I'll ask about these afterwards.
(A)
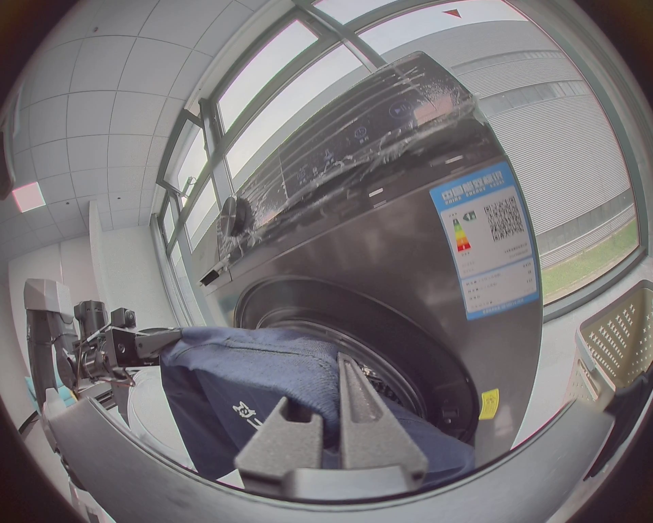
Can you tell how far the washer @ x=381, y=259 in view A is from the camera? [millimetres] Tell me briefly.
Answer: I'd say 145 millimeters.
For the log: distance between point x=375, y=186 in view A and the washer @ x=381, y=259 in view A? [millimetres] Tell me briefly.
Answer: ~61 millimeters
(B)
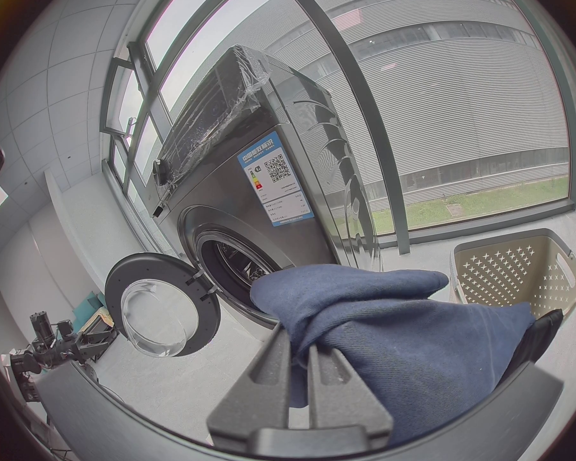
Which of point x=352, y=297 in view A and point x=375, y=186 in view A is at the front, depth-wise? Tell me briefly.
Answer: Closer: point x=375, y=186 in view A
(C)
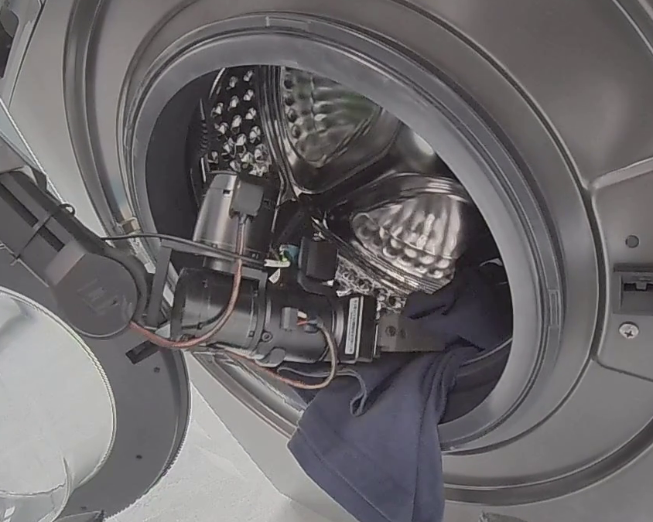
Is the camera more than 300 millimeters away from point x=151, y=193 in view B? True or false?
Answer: true
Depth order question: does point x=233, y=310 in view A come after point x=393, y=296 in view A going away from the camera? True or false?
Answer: true
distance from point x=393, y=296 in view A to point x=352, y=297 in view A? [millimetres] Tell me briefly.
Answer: The distance is about 42 millimeters.
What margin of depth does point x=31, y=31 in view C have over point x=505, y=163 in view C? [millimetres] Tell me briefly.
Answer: Roughly 88 millimeters.
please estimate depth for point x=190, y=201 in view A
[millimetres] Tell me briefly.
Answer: Roughly 1890 millimeters from the viewpoint.
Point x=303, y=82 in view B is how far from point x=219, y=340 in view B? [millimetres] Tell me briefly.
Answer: Best guess: 1193 millimeters.
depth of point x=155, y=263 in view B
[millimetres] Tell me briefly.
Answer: 440 millimeters.
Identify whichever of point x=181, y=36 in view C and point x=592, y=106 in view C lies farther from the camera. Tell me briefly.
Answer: My answer is point x=181, y=36 in view C.
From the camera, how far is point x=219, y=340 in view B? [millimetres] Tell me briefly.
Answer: Looks like 842 millimeters.
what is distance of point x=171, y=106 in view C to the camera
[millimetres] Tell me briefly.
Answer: Close to 233 millimeters.
